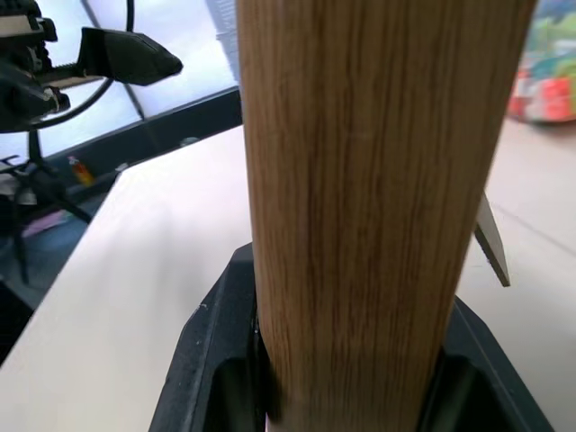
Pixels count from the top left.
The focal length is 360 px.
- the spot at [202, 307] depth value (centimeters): 6.8
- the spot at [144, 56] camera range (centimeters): 21.6
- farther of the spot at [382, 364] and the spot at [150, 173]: spot at [150, 173]
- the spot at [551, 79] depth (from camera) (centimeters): 33.4
